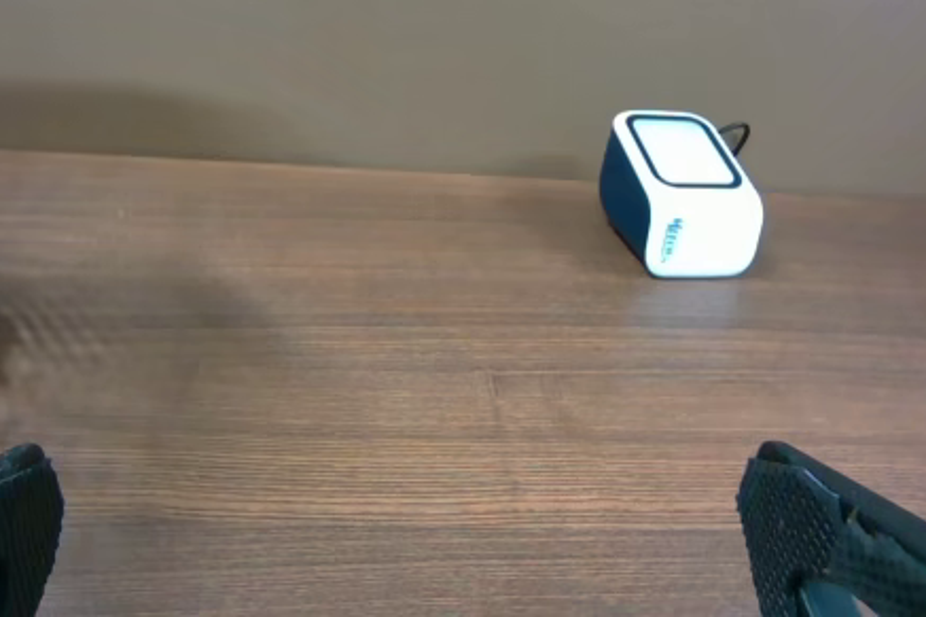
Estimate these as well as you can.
Query: Suppose a robot must pull the white barcode scanner, not push it, so it lines up with the image centre. Which side of the white barcode scanner should the gripper hold, left or right?
Result: left
Query: If this photo were mirrored side-to-side, on which side of centre would the white barcode scanner be: right or left?
Result: left
